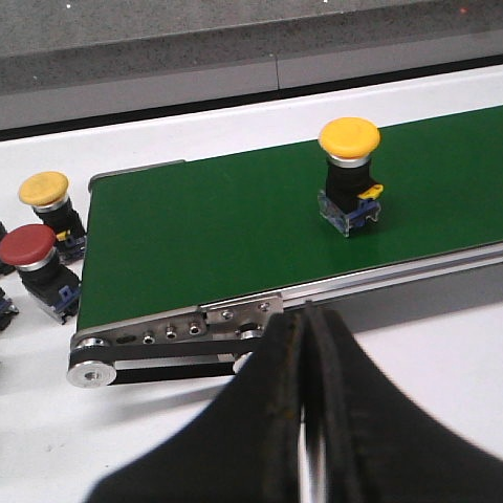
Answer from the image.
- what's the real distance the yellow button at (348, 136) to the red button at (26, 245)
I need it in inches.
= 9.4
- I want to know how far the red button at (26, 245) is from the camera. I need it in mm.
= 364
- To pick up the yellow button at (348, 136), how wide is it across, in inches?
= 1.4
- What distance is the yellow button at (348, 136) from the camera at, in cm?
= 31.6
